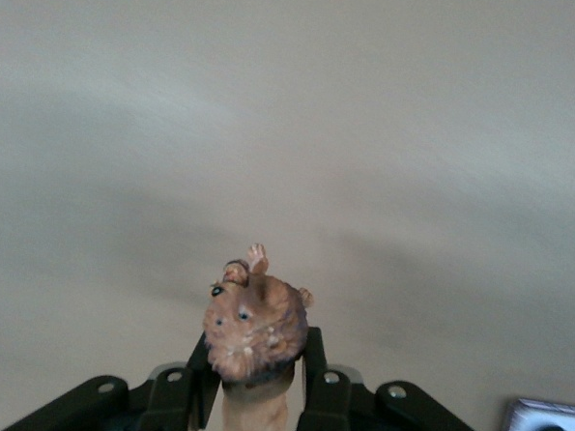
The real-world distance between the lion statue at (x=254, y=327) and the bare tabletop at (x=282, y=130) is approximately 19 cm.
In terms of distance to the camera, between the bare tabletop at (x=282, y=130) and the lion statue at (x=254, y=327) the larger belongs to the bare tabletop.
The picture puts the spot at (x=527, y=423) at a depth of 28 cm.
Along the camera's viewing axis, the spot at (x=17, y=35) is 28 cm out.
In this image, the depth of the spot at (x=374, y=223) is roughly 28 cm.
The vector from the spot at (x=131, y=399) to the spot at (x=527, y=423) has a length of 30 cm.
